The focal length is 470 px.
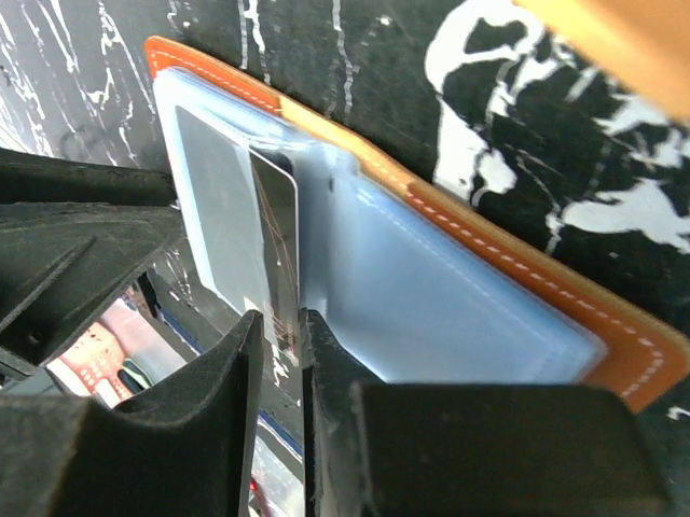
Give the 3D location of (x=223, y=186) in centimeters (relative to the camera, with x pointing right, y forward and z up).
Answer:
(-3.8, 14.3, 2.2)

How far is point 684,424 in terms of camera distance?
0.096m

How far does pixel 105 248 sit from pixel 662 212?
6.59 inches

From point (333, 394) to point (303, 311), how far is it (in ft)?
0.203

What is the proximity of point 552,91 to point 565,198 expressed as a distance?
1.9cm

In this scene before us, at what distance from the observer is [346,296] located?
133 millimetres

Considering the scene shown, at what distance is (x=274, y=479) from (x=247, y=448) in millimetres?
351

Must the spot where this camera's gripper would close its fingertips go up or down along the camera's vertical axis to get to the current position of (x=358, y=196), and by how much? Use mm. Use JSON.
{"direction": "up", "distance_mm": 34}

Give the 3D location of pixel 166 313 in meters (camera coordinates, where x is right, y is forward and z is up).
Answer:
(-0.145, 0.368, -0.045)

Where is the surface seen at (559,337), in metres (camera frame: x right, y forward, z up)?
(0.039, 0.088, -0.014)

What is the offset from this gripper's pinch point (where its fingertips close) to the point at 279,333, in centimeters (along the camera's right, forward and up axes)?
(-0.3, 2.1, -0.8)

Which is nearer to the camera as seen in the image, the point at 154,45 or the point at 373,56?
the point at 373,56

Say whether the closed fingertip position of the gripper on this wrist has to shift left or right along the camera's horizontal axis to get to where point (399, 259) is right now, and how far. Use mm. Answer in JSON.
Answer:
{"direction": "right", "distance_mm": 33}

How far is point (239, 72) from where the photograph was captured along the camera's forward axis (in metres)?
0.127

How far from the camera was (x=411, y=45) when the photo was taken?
9.0 cm

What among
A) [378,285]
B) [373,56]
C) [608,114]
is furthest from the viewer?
[378,285]

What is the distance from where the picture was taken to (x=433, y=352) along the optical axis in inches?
4.54

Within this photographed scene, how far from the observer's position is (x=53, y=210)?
15.3cm

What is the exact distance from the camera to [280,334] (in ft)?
0.551

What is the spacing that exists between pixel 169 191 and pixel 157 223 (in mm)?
30

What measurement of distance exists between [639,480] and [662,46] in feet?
0.195

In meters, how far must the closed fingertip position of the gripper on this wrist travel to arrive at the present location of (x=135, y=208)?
0.072

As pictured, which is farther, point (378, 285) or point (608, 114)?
point (378, 285)

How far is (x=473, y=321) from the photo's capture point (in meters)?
0.101

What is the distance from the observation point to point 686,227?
0.076 metres

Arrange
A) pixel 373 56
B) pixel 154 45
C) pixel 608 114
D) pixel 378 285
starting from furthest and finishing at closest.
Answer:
pixel 154 45 > pixel 378 285 > pixel 373 56 > pixel 608 114

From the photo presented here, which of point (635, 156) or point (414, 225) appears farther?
point (414, 225)
